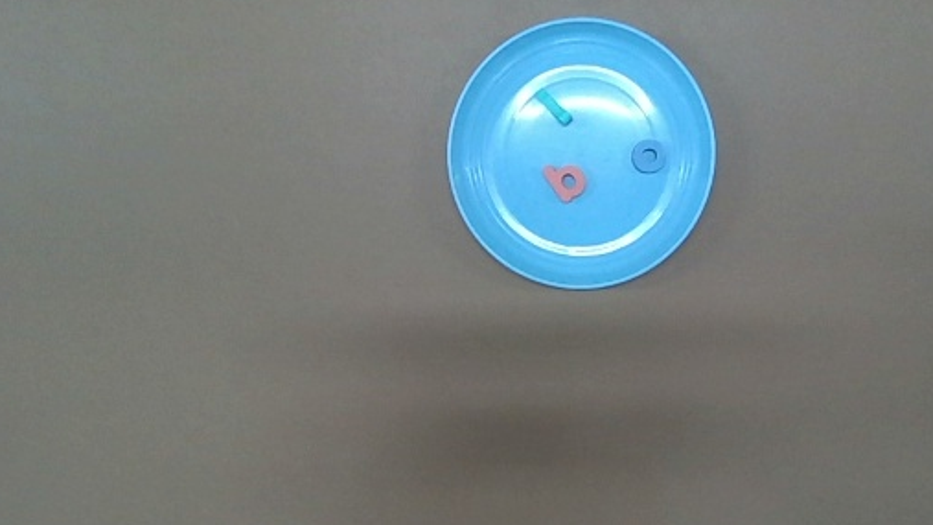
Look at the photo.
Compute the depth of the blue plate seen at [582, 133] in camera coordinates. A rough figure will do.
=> ~0.54 metres.
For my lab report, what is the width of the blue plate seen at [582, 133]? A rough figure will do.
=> ~0.20 metres.
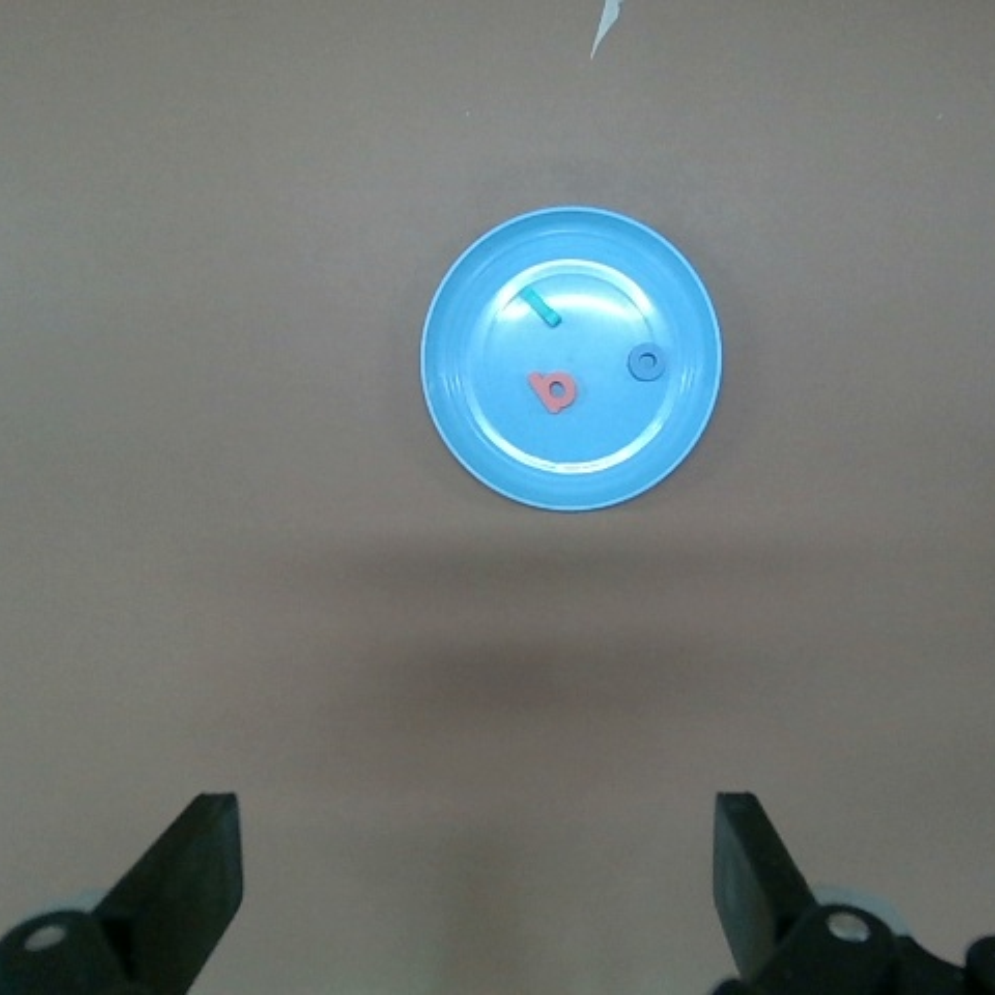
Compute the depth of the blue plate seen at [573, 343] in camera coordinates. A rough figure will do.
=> ~0.54 metres.
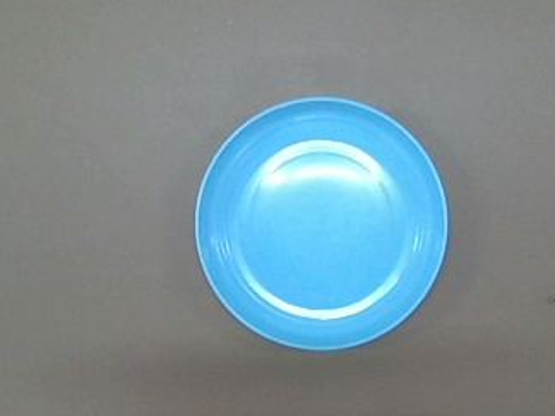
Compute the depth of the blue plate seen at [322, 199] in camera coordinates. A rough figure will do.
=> ~0.54 metres.
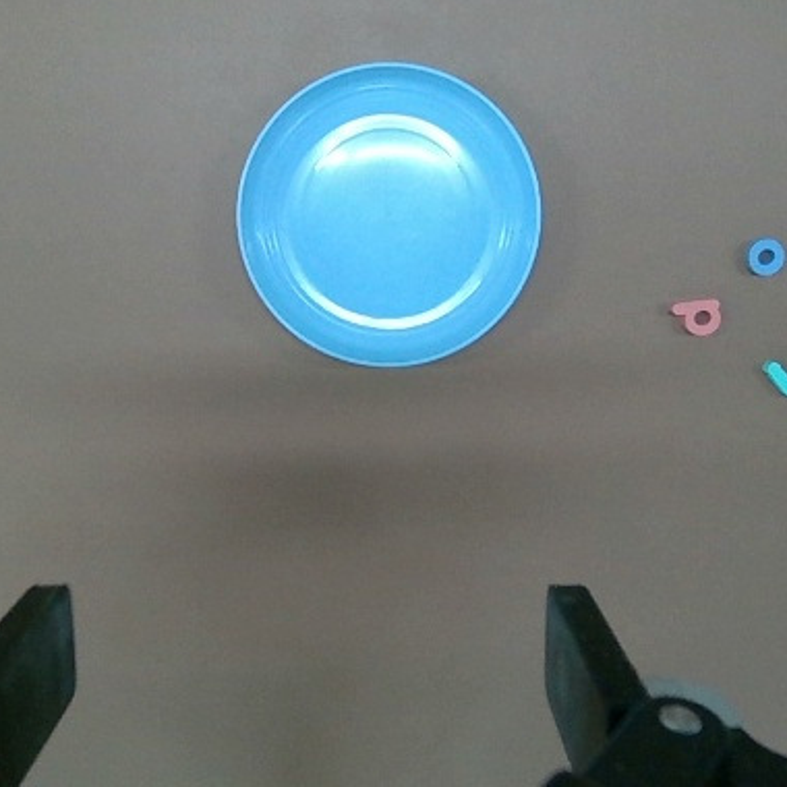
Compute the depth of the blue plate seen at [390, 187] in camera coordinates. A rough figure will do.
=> ~0.54 metres.
